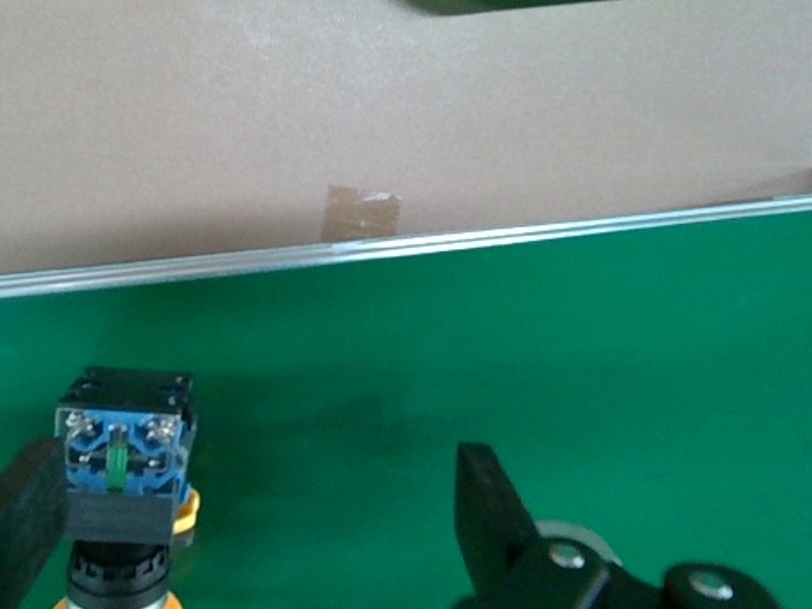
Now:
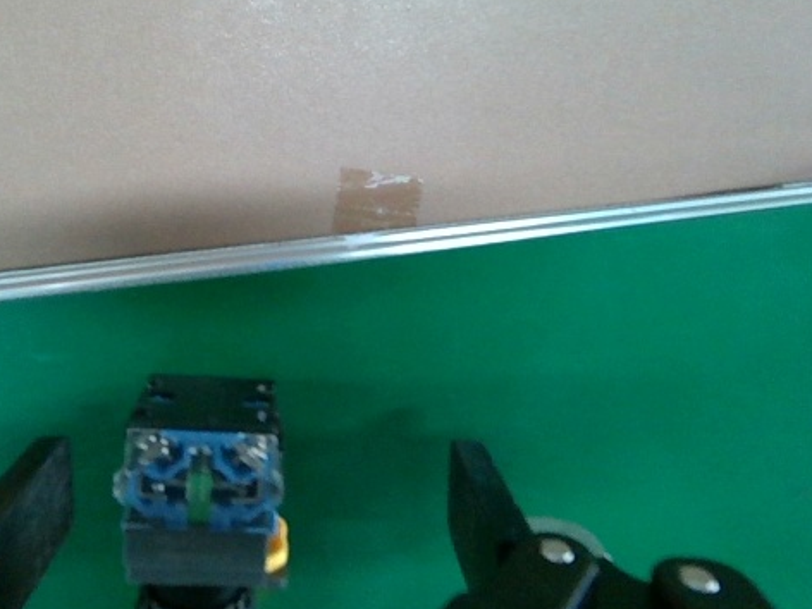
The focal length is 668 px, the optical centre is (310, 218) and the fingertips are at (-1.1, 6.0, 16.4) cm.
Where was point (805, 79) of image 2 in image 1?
[741, 112]
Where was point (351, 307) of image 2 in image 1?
[333, 303]
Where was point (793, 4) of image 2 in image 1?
[730, 45]
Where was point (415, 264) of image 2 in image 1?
[387, 267]
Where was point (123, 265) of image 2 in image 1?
[124, 268]
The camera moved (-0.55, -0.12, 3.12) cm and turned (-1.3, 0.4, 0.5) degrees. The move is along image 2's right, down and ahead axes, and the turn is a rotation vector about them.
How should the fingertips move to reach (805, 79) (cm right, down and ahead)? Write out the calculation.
Same point in image 1: (741, 112)
Lens distortion: small
Without the rotation = (741, 112) rotated by (1.3, -0.4, -0.5) degrees = (735, 93)
Shift in x = 735 - 805 = -70 px
Pixels from centre = 735 - 310 = 425 px
Depth = (focal length * move right - pixels from centre * move ahead) / shift = (668 * (-0.55) - 425 * 3.12) / (-70) = (-367.4 - 1326) / (-70) = -1693.4 / (-70) = 24.2 cm
Right of the camera ~ 18.2 cm
Down from the camera ~ -5.1 cm
Offset = (right, down, depth) - fingertips = (18.2, -5.1, 24.2) - (-1.1, 6.0, 16.4) = (19.3, -11.1, 7.8) cm
Between the fingers? no
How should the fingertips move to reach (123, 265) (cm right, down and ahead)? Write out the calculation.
Same point in image 1: (124, 268)
Lens distortion: small, but the point shifts too little to triangulate reliably
Depth by eye ~ 17.7 cm
Right of the camera = (x - centre x) * depth / focal length = (123 - 310) * 17.7 / 668 = -5.0 cm
Down from the camera = (y - centre y) * depth / focal length = (265 - 218) * 17.7 / 668 = 1.2 cm
Offset = (right, down, depth) - fingertips = (-5.0, 1.2, 17.7) - (-1.1, 6.0, 16.4) = (-3.9, -4.8, 1.3) cm
Between the fingers? no
